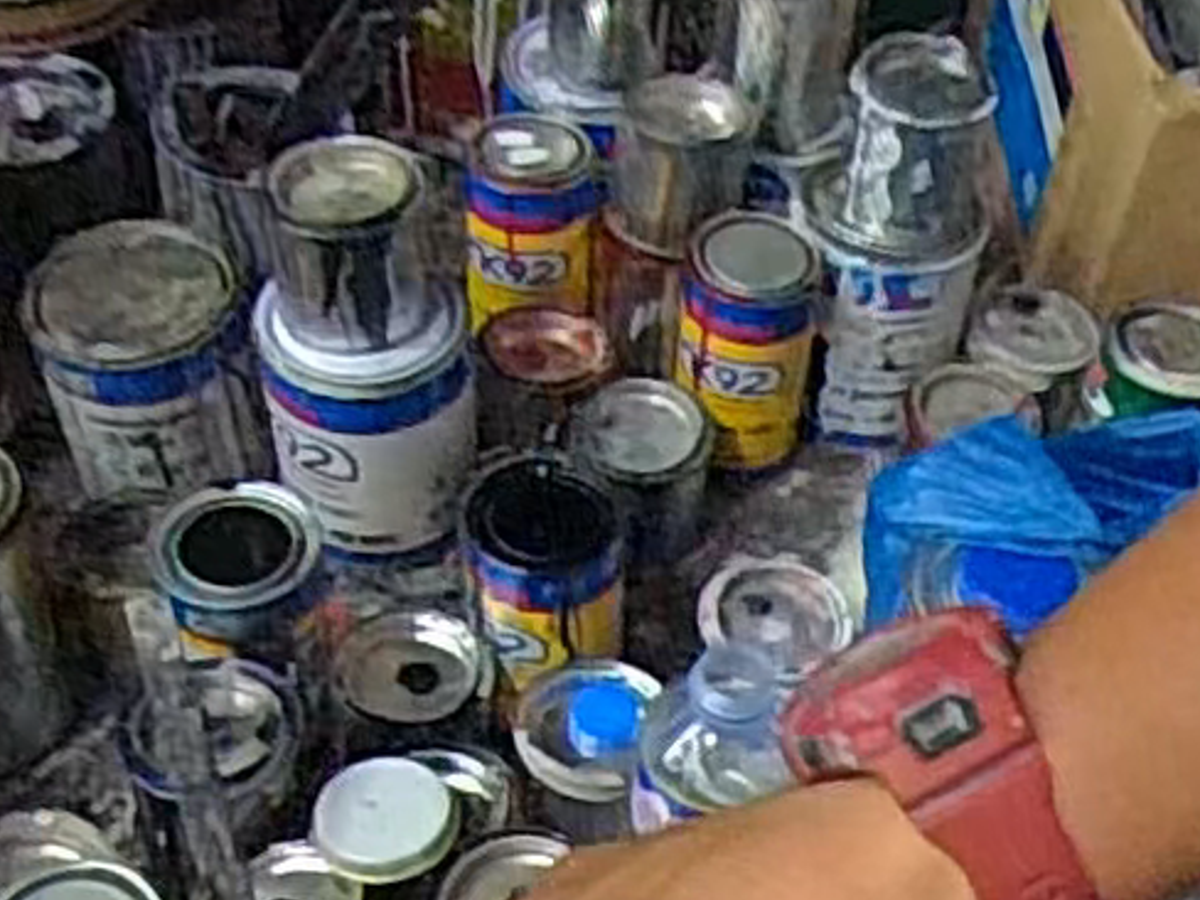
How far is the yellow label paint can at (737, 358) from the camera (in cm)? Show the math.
Endpoints: (757, 211), (734, 472)
True size ≈ 14.1 cm
Size in pixels = √((757 − 734)² + (472 − 211)²) = 262 px
Focal length ≈ 1710 px
Distance = focal length × true size / size in pixels = 1710 × 14.1 / 262 = 92.0 cm
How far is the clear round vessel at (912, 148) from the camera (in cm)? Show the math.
Endpoints: (900, 33), (900, 263)
True size ≈ 12.0 cm
Size in pixels = 263 − 33 = 230 px
Distance = focal length × true size / size in pixels = 1710 × 12.0 / 230 = 89.2 cm
